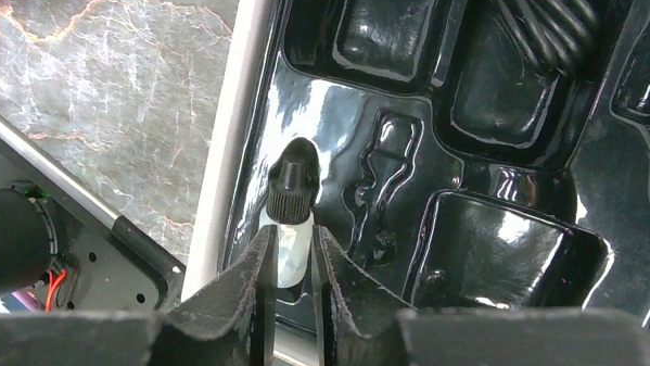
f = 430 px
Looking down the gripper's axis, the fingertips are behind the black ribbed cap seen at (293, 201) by 1.1 centimetres.
